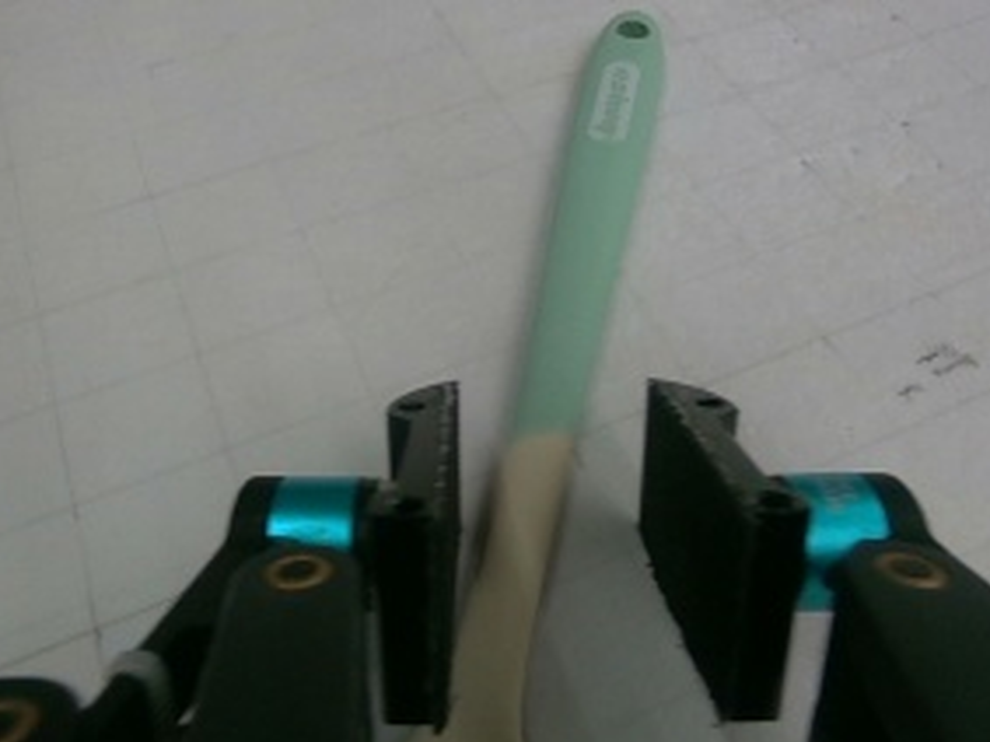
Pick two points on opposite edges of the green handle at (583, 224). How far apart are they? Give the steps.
Real size ≈ 1.4 cm
Edge pixels: (554, 218), (629, 235)
Size in pixels = sqrt((629 - 554)^2 + (235 - 218)^2) = 77 px
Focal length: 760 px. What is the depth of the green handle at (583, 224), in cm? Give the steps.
Depth = focal length * real size / size in pixels = 760 * 1.4 / 77 = 13.8 cm
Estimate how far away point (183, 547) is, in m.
0.11
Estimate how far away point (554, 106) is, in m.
0.16
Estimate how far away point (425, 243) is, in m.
0.14
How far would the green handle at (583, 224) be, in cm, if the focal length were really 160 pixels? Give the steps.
Depth = focal length * real size / size in pixels = 160 * 1.4 / 77 = 2.9 cm
